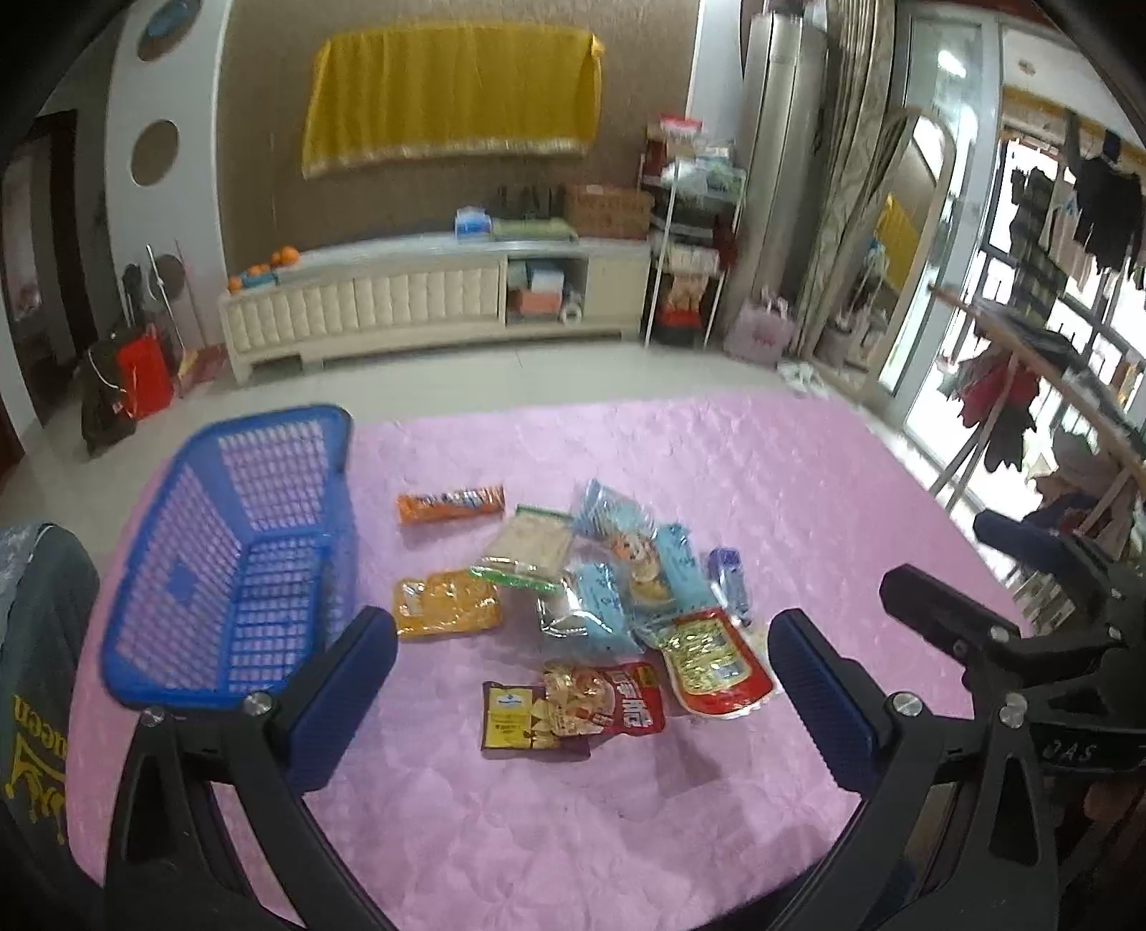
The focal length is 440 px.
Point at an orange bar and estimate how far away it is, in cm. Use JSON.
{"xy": [450, 503], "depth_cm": 40.7}
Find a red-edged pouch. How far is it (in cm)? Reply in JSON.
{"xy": [710, 663], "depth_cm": 31.0}
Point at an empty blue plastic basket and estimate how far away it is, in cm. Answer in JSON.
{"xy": [230, 552], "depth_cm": 32.5}
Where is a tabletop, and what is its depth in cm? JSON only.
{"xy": [788, 488], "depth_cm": 51.8}
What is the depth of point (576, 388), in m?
1.49
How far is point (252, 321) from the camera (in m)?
1.24
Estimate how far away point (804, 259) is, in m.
1.70
